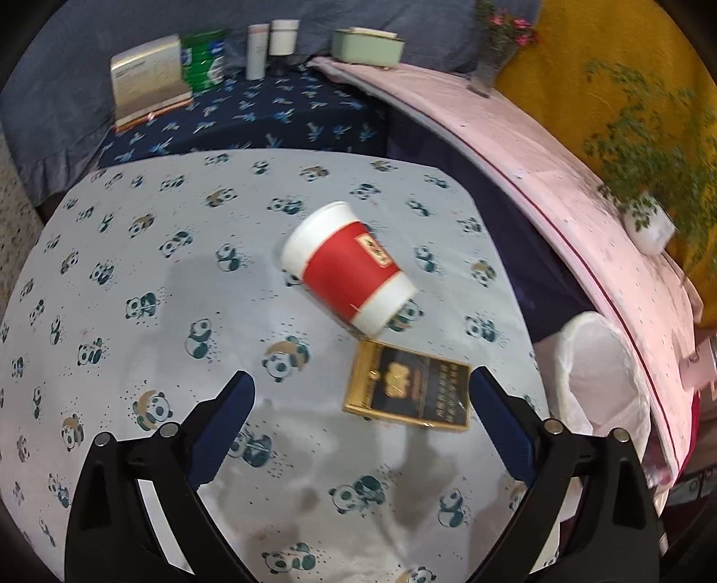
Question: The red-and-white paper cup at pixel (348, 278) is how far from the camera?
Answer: 0.185 m

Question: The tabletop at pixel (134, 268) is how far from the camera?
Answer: 0.201 m

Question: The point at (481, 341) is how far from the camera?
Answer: 0.228 m

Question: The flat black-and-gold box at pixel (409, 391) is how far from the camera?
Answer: 0.181 m

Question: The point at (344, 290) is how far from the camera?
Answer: 0.185 m

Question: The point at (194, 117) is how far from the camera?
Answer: 0.429 m

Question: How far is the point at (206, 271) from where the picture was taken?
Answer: 0.216 m

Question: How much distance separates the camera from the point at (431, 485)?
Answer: 0.156 m

